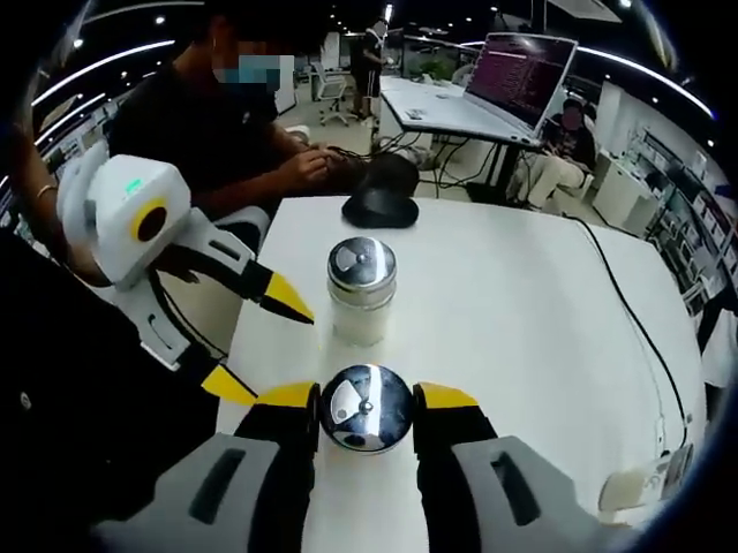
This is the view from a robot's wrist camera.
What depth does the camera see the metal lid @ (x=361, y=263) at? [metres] Looks like 0.152 metres.
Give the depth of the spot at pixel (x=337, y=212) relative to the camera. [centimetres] Somewhere near 33.1 centimetres.
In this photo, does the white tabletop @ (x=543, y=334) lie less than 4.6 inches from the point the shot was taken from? no
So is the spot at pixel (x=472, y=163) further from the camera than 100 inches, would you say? no
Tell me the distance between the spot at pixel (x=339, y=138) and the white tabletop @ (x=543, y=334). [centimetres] It's about 291.5 centimetres.
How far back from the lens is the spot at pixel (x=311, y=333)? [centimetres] The camera is 21.3 centimetres from the spot at pixel (x=311, y=333).
